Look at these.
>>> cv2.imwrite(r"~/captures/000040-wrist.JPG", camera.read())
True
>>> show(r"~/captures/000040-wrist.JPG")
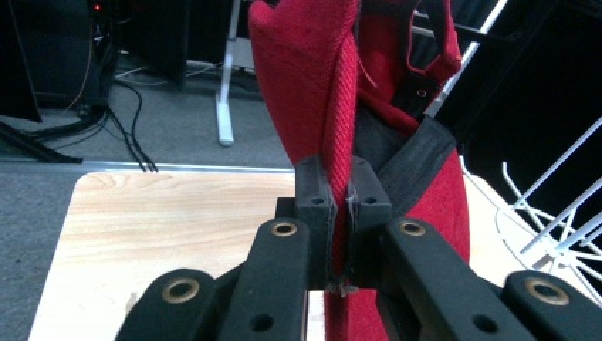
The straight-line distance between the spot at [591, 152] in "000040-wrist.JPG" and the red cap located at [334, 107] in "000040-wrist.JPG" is 1.62 metres.
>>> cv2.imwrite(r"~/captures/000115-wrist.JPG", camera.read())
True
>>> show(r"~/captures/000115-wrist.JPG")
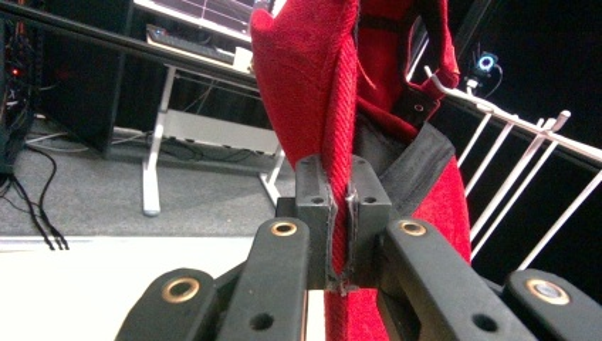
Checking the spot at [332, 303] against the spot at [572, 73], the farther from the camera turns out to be the spot at [572, 73].
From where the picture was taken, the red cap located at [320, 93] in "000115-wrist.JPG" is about 0.11 metres away.
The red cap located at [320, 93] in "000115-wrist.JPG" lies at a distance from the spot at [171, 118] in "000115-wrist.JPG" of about 1.75 metres.
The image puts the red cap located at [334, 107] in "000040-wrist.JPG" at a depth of 0.10 metres.
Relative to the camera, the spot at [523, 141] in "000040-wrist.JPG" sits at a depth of 1.46 metres.
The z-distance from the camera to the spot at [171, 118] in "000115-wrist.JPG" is 1.69 metres.
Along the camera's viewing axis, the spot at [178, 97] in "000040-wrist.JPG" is 1.70 metres out.
